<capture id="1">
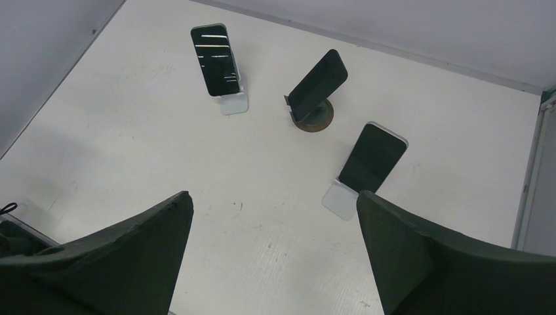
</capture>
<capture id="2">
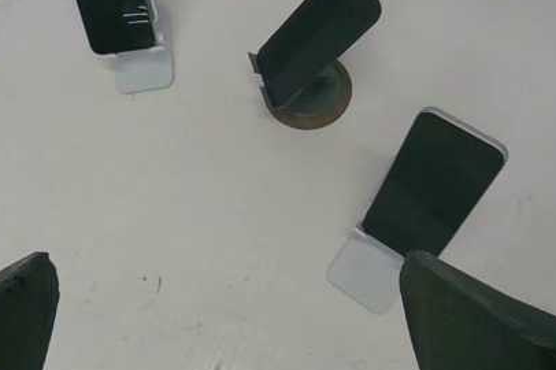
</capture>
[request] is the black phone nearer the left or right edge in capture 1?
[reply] right
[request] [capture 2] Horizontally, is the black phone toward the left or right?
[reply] right
